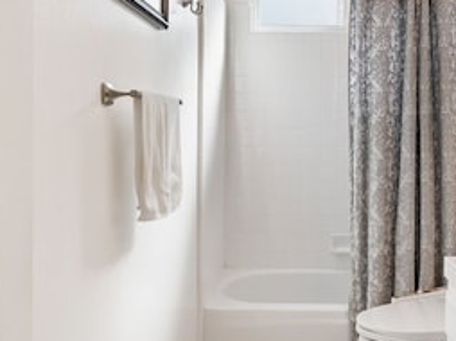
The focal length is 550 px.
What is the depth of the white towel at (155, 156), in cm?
160.0
